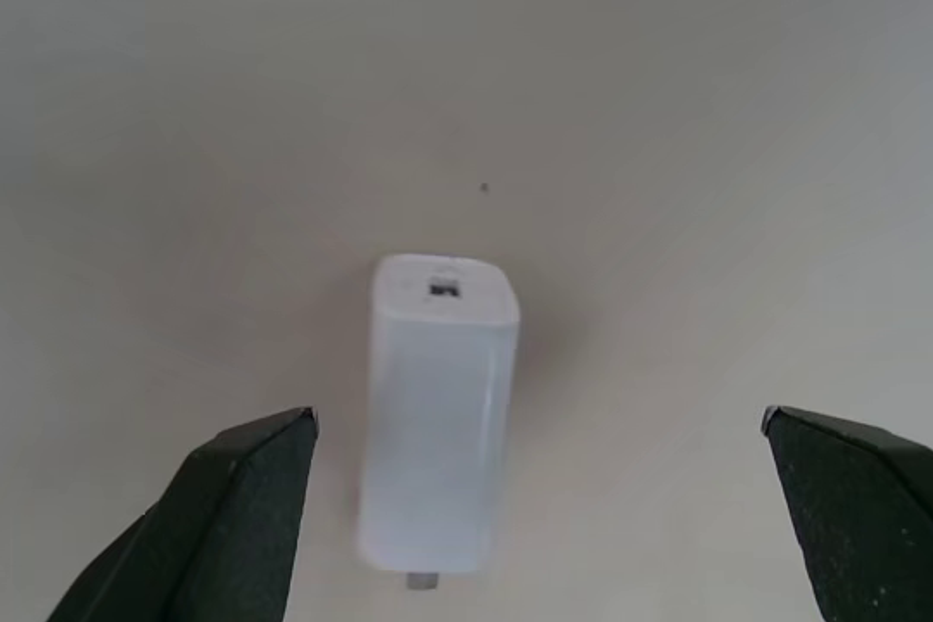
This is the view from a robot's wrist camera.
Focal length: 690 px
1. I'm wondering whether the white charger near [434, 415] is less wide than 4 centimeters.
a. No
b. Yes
b
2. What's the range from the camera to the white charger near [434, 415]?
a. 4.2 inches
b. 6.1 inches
a
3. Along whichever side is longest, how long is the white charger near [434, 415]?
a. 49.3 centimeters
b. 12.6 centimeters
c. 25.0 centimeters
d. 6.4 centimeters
d
